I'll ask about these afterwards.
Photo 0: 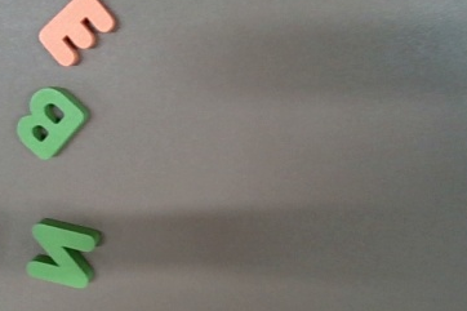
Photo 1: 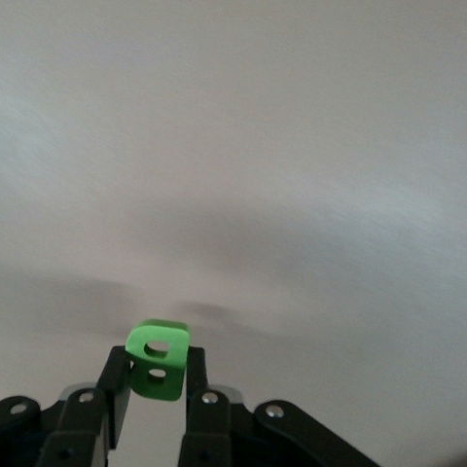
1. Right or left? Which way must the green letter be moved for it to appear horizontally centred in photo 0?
right
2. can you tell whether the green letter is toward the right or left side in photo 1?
left
